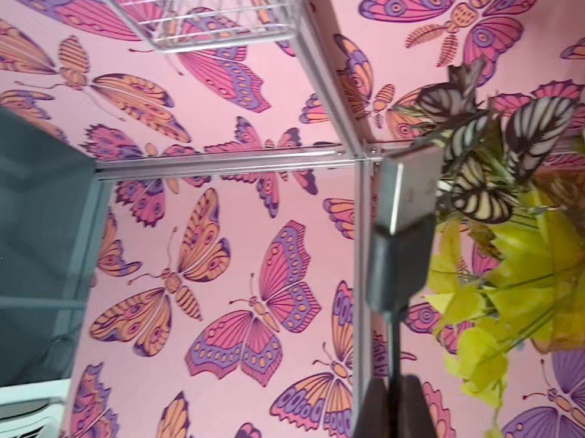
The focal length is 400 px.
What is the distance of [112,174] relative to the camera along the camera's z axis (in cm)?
94.6

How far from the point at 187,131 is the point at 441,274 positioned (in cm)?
55.2

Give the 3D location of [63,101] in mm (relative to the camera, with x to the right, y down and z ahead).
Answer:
(-349, -181, 730)

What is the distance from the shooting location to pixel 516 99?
0.557m

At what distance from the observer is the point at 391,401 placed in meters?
0.086

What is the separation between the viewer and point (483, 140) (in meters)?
0.299

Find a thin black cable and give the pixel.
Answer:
(392,348)

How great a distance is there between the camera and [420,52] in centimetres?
48.9

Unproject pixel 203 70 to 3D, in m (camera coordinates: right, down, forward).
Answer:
(-0.120, -0.201, 0.603)

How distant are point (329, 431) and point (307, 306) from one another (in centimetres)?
18.9

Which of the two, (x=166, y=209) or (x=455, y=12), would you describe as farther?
(x=166, y=209)

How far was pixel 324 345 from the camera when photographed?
723 mm

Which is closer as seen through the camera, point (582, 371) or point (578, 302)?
point (578, 302)

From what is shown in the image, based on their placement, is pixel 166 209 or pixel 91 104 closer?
pixel 91 104

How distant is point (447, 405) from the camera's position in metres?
0.627

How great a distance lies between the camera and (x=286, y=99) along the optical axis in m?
0.645

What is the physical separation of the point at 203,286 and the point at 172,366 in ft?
0.446

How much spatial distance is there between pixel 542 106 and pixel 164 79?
1.769ft
